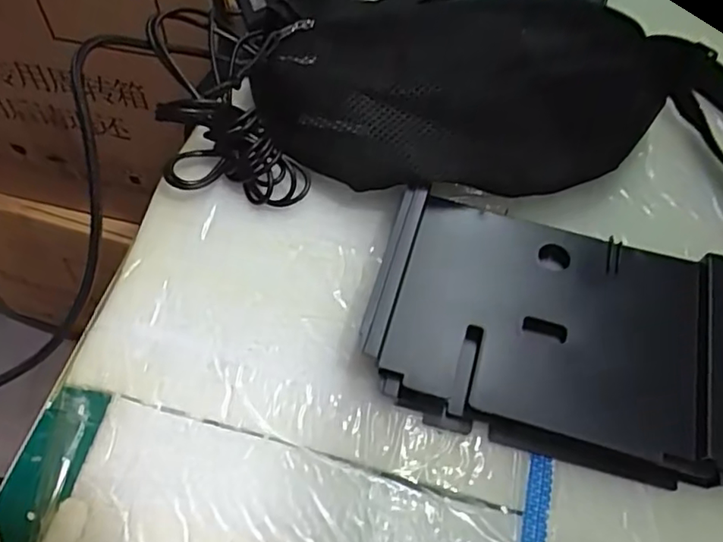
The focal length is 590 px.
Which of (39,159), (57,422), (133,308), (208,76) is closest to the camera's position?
(57,422)

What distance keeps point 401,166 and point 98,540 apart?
0.856 ft

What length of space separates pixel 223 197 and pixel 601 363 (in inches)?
9.76

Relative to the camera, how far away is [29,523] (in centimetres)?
28.8

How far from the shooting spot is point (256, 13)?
1.460 feet

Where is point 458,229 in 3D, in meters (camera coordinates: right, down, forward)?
(0.059, -0.025, 0.359)

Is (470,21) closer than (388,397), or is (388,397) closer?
(388,397)

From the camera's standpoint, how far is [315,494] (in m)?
0.292

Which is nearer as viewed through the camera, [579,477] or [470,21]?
[579,477]

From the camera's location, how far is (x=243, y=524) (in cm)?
28.4

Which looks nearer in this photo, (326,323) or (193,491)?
(193,491)

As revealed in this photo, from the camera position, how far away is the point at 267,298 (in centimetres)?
34.7

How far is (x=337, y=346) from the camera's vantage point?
0.336 metres

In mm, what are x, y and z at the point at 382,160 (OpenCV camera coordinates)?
(13, -69, 370)

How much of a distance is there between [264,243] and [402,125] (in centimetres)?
11.2

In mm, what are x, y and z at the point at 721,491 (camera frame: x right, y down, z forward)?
(182, 112, 301)

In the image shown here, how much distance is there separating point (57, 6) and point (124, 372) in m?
0.334

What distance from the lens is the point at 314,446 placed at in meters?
0.306

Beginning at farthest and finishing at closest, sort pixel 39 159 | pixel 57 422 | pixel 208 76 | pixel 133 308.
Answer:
1. pixel 39 159
2. pixel 208 76
3. pixel 133 308
4. pixel 57 422

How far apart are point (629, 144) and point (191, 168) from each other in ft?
0.958

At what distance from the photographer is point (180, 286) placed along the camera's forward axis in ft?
1.156

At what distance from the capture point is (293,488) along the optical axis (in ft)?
0.963

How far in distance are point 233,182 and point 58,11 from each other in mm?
246
